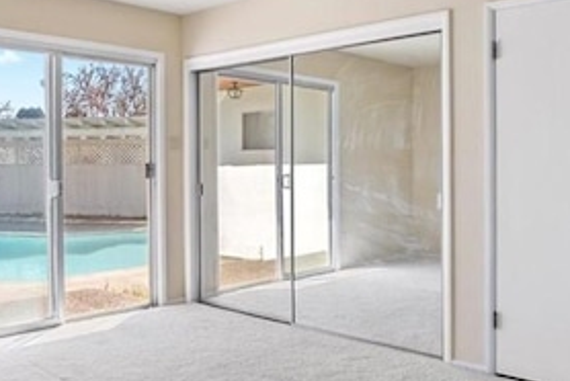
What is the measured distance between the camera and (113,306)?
5163mm

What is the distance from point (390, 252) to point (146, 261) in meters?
2.13

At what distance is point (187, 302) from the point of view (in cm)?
556

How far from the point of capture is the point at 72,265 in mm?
4830

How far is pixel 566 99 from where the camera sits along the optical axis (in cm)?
340

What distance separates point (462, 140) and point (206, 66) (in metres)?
2.49

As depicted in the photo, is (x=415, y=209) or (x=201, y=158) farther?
(x=201, y=158)

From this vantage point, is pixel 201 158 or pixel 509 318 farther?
pixel 201 158

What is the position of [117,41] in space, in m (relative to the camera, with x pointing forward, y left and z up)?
(5.04, 1.38, 1.23)

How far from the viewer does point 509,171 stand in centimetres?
361

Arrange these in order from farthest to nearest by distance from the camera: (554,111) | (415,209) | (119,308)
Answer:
(119,308) > (415,209) > (554,111)

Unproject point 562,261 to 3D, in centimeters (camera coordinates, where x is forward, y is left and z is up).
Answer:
(345, -149, -38)

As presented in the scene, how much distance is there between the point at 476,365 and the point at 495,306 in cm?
38

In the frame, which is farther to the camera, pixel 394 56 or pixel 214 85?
pixel 214 85

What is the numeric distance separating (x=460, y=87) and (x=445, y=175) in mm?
537

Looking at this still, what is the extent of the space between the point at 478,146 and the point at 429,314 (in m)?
1.15

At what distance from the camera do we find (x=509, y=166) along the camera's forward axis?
3.61 meters

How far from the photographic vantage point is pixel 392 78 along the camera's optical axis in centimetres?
435

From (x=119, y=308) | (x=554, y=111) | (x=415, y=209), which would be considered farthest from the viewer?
(x=119, y=308)

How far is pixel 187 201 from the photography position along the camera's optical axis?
5546mm

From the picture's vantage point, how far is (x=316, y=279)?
5.04m

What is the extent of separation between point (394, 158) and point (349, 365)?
1.49m

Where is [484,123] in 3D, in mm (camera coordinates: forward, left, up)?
(3667, -1152, 390)
